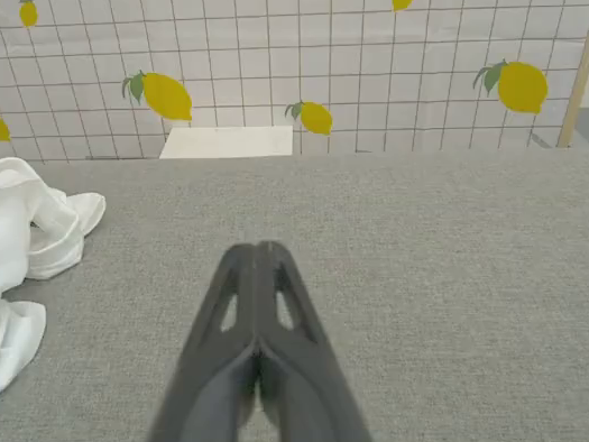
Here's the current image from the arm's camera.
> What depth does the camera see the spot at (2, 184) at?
11.0 inches.
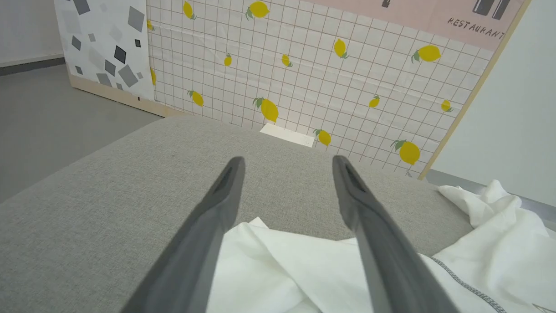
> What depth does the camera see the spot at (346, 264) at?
8.5 inches.
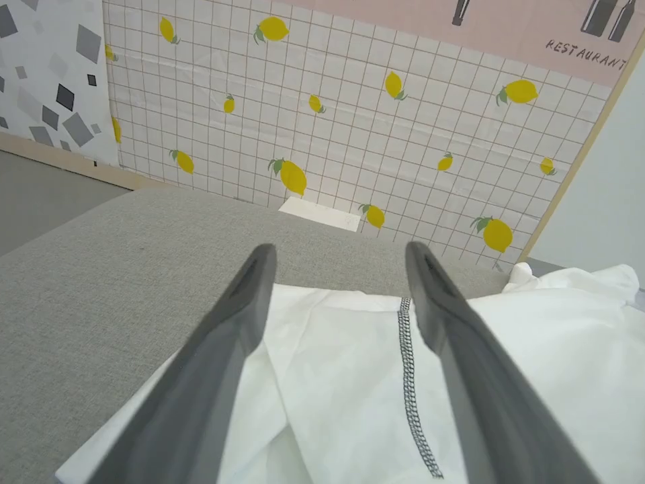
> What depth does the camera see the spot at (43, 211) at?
36.2 inches.
